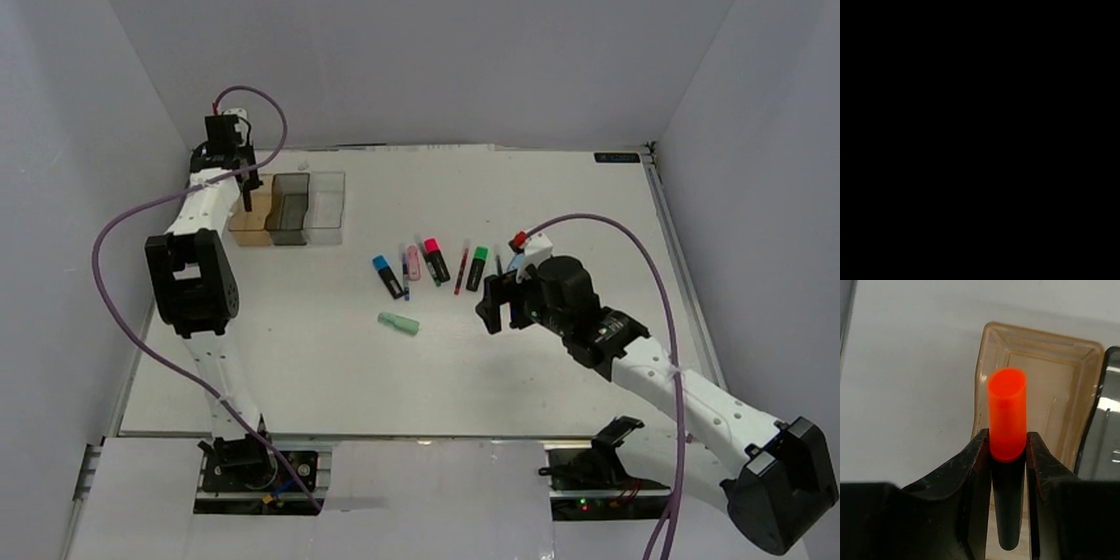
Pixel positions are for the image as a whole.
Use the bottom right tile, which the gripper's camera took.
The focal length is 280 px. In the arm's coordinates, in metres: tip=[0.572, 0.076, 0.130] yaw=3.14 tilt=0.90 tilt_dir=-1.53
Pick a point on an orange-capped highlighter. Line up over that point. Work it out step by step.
Orange-capped highlighter: at (1006, 411)
Going straight down, the gripper lands at: (1010, 437)
Gap right in the picture ~ 0.003 m
Gap up in the picture ~ 0.014 m
Picture right, in the arm's axes = (cos(yaw), sin(yaw)) = (cos(3.14), sin(3.14)) = (-1.000, 0.002)
Picture up, in the arm's axes = (-sin(yaw), cos(yaw)) = (-0.002, -1.000)
Move = gap right * picture right + gap up * picture up = 0.003 * (-1.000, 0.002) + 0.014 * (-0.002, -1.000) = (-0.003, -0.014) m
Goal = tip + move = (0.572, 0.076) + (-0.003, -0.014) = (0.569, 0.062) m
Length of the move = sqrt((-0.003)**2 + (-0.014)**2) = 0.014 m
Lined up to begin with (within 0.02 m)? 0.014 < 0.02, so yes
